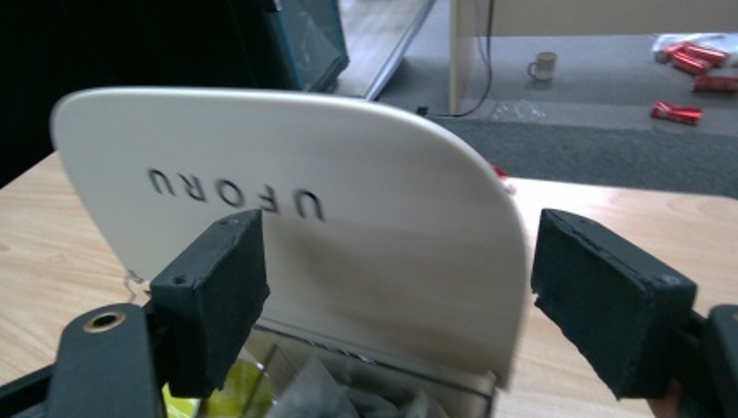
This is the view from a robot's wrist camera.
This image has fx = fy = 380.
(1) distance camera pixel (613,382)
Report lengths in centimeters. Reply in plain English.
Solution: The range from the camera to pixel (613,382) is 7.0 centimeters.
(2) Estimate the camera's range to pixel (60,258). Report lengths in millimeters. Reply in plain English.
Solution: Pixel (60,258) appears at a camera distance of 377 millimeters.
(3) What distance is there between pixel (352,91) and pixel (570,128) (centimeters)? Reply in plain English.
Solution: Pixel (570,128) lies at a distance from pixel (352,91) of about 101.4 centimeters.
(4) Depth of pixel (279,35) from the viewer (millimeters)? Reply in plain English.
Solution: The camera sees pixel (279,35) at a depth of 1351 millimeters.
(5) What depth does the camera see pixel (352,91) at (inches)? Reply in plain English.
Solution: Looking through the camera, pixel (352,91) is about 75.3 inches away.
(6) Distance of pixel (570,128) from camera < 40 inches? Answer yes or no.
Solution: no
